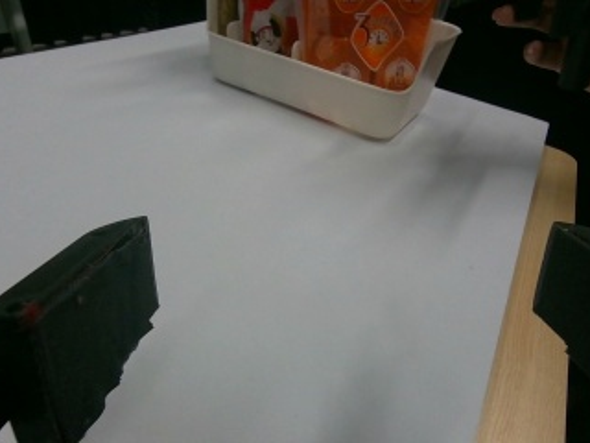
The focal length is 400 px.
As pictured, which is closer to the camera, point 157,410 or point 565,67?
point 157,410

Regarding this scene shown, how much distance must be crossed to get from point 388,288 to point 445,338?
4.1cm

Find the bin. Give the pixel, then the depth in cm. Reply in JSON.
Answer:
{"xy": [351, 87], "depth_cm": 35.2}

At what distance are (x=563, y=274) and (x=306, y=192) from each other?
0.739 ft

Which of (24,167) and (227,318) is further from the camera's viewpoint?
(24,167)

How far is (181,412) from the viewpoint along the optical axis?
0.163 metres

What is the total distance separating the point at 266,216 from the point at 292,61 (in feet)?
0.574

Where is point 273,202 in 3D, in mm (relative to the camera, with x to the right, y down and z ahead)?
(-15, -14, 283)

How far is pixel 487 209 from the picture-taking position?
1.033ft

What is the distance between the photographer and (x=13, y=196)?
0.823 feet

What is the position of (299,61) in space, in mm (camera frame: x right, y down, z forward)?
(5, -146, 366)

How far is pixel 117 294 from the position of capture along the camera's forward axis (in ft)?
0.252

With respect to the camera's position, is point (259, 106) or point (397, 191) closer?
point (397, 191)

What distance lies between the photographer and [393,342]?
203 mm

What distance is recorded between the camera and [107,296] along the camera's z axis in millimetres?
74

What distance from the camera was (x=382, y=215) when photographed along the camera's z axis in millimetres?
289

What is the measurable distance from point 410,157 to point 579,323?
0.302 m

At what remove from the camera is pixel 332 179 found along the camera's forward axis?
0.316 meters
